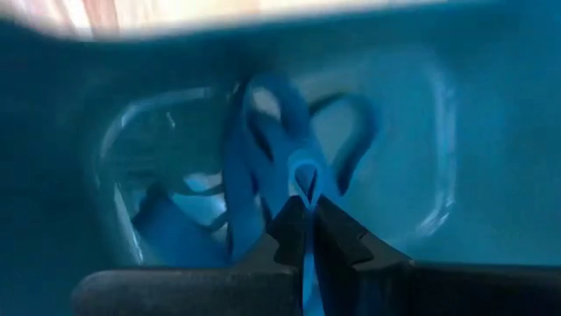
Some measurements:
If you stretched a string from point (464, 161) straight to the basket @ (491, 175), how long would it be?
Measured in 3D, the distance from point (464, 161) to the basket @ (491, 175) is 20 mm.
If you stretched a string from point (239, 52) straight to point (429, 87), how long would it be?
Measured in 3D, the distance from point (239, 52) to point (429, 87) is 141 mm.
If you stretched a string from point (157, 39) straight to point (349, 160), how long would it be?
Measured in 3D, the distance from point (157, 39) to point (349, 160) is 144 mm.
If you stretched a string from point (328, 62) straight to point (259, 226), how long would it be?
Measured in 3D, the distance from point (328, 62) to point (259, 226) is 113 mm.
Quick one: depth of the basket @ (491, 175)?
Along the camera's viewing axis, the basket @ (491, 175) is 202 mm out.
closer one? point (464, 161) / point (328, 62)
Of point (464, 161) and point (328, 62), the shallower in depth is point (328, 62).
Please tell me the depth of point (429, 87) as seen from the camera.
Measured from the camera, point (429, 87) is 209 mm away.
